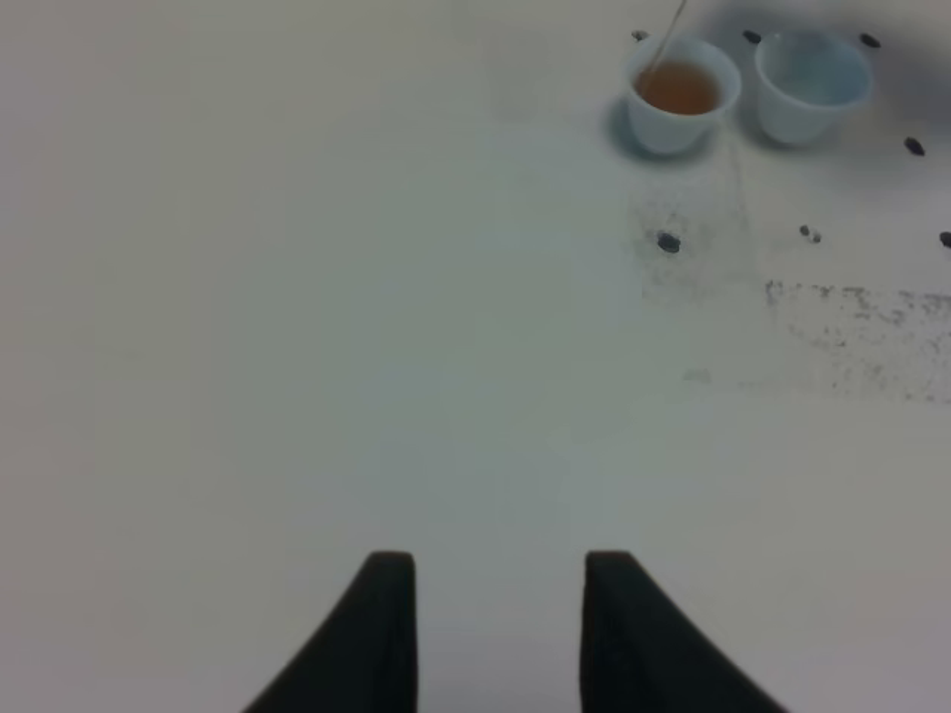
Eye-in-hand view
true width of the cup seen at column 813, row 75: 5.5 cm.
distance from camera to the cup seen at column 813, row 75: 47.4 cm.
